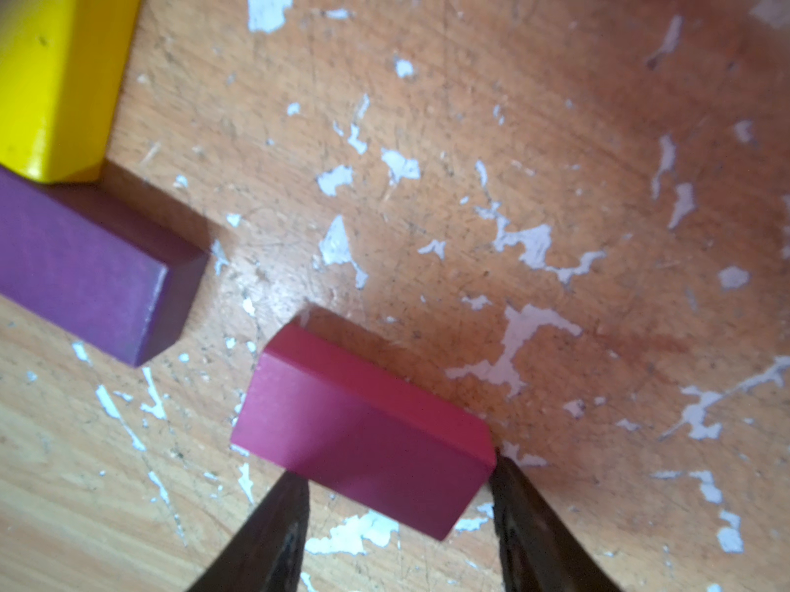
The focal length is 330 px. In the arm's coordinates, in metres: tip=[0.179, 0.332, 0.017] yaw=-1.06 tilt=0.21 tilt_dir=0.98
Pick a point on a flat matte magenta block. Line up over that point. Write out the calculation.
Flat matte magenta block: pixel (361, 425)
Where the gripper would land: (403, 480)
Offset right in the picture ≈ -0.009 m
Offset up in the picture ≈ 0.025 m
Picture right, in the arm's axes = (cos(yaw), sin(yaw)) = (cos(-1.06), sin(-1.06)) = (0.489, -0.872)
Picture up, in the arm's axes = (-sin(yaw), cos(yaw)) = (0.872, 0.489)
Move = offset right · picture right + offset up · picture up = -0.009 · (0.489, -0.872) + 0.025 · (0.872, 0.489) = (0.017, 0.020) m
Target = tip + move = (0.179, 0.332) + (0.017, 0.020) = (0.196, 0.352) m
Distance to move = √(0.017² + 0.020²) = 0.026 m
Lined up before moving (within 0.02 m)? 0.026 ≥ 0.02, so no
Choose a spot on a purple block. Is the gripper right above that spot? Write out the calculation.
Purple block: pixel (54, 257)
Where the gripper would land: (403, 480)
Offset right in the picture ≈ -0.078 m
Offset up in the picture ≈ 0.062 m
Picture right, in the arm's axes = (cos(yaw), sin(yaw)) = (cos(-1.06), sin(-1.06)) = (0.489, -0.872)
Picture up, in the arm's axes = (-sin(yaw), cos(yaw)) = (0.872, 0.489)
Move = offset right · picture right + offset up · picture up = -0.078 · (0.489, -0.872) + 0.062 · (0.872, 0.489) = (0.016, 0.098) m
Target = tip + move = (0.179, 0.332) + (0.016, 0.098) = (0.195, 0.430) m
Distance to move = √(0.016² + 0.098²) = 0.099 m
Lined up (within 0.02 m)? 0.099 ≥ 0.02, so no
